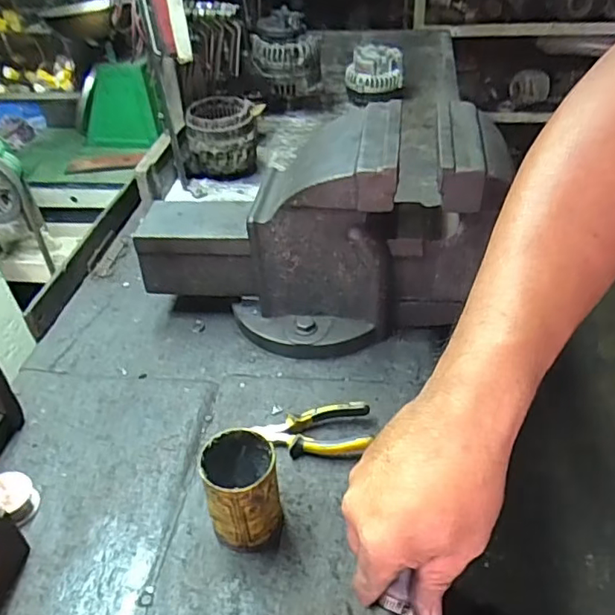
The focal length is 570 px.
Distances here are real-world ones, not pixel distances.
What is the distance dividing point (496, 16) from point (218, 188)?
77.01 inches

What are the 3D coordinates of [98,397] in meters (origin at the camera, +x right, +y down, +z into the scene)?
(-0.282, 0.125, 0.777)

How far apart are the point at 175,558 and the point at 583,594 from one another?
3.858ft

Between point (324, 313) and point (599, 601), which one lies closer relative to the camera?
point (324, 313)

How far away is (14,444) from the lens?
2.331ft

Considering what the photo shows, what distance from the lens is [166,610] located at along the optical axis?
21.09 inches

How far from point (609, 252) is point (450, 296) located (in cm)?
47.9

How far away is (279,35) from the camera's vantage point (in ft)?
4.495

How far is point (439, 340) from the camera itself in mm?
825

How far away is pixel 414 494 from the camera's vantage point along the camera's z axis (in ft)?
1.003

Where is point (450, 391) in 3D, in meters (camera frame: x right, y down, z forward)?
(0.082, 0.048, 0.319)

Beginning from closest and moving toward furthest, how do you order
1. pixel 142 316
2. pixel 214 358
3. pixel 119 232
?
pixel 214 358 < pixel 142 316 < pixel 119 232

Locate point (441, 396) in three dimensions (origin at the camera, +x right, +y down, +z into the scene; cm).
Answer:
(7.8, 5.2, 32.3)

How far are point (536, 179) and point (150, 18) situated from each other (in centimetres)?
84.3

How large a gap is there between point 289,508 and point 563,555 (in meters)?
1.094

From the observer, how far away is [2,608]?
1.786 feet

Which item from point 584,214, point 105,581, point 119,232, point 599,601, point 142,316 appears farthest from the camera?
point 599,601

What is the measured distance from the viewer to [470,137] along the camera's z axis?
701 millimetres

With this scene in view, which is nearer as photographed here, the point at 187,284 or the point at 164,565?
the point at 164,565

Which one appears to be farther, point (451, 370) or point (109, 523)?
point (109, 523)

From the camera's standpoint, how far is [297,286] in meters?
0.796

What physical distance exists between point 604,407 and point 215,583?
5.002ft

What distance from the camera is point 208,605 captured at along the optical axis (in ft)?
1.765
